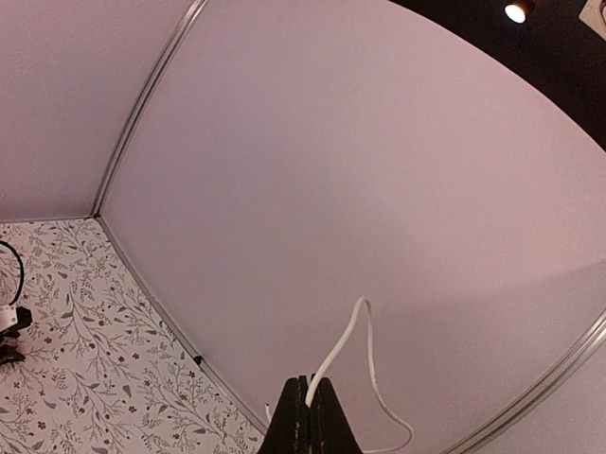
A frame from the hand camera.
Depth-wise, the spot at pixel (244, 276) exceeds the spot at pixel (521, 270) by 24 cm.
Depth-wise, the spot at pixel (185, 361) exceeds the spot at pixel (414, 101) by 19 cm.
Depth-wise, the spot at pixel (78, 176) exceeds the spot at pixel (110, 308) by 13 cm.
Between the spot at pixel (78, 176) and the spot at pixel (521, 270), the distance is 116 cm.
